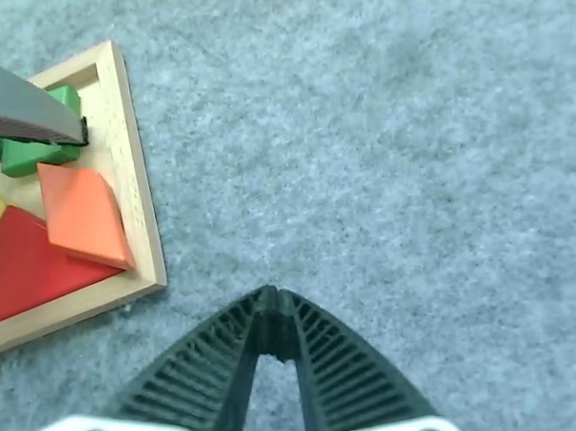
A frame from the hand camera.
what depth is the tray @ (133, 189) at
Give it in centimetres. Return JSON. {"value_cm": 17.5}
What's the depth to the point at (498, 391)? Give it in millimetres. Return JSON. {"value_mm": 127}
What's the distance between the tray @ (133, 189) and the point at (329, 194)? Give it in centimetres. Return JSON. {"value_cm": 7.9}
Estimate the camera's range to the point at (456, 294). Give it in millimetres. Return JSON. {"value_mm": 137}
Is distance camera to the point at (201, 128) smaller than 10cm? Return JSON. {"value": false}
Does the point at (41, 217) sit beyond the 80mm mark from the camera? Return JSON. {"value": true}
